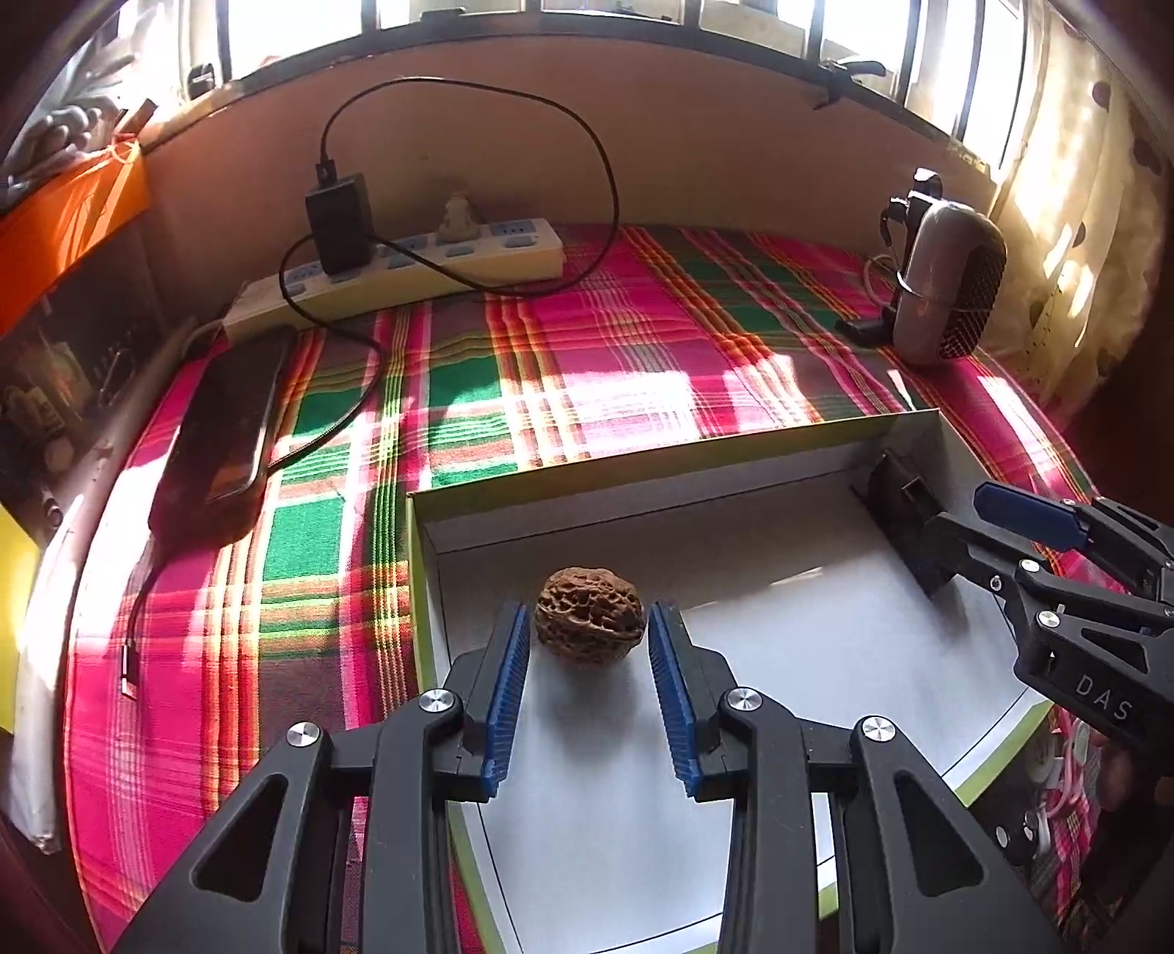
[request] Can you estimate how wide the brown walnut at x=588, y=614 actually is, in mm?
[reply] 31 mm
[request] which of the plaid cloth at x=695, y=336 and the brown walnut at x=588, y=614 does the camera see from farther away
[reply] the plaid cloth
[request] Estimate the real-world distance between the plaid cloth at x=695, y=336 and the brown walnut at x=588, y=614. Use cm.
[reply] 19.8 cm
